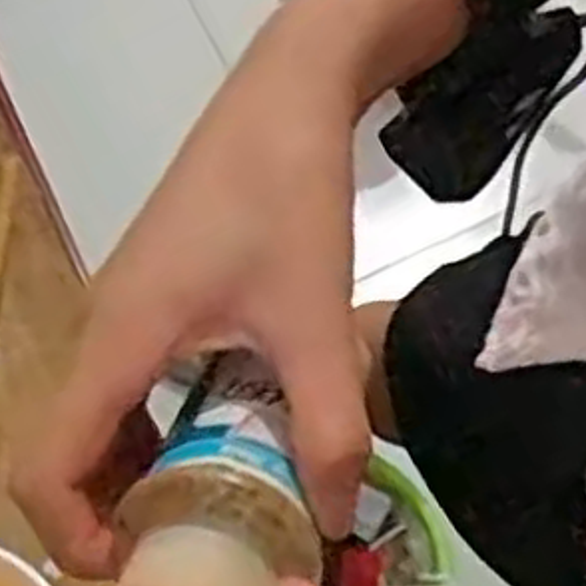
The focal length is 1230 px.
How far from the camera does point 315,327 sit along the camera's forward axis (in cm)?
29.7

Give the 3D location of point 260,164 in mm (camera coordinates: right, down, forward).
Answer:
(-8, -32, 304)

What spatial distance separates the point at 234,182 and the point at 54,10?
5.212 feet

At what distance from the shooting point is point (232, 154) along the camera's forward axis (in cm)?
30.7

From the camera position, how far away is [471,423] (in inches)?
30.24

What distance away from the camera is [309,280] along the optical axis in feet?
0.978

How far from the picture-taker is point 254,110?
0.312 metres

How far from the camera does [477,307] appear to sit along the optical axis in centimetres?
77.0

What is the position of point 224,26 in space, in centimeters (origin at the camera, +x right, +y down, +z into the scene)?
(-11.3, -43.3, 200.5)

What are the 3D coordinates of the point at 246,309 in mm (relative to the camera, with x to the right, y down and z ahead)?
(-11, 4, 298)

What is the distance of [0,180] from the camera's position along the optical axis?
0.480 metres

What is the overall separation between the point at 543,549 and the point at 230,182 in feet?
1.652

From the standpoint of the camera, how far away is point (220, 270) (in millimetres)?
298

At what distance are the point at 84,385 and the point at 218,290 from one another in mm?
40

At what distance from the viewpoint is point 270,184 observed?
0.991ft

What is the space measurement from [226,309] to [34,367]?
299 millimetres

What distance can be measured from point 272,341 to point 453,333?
48.4 cm
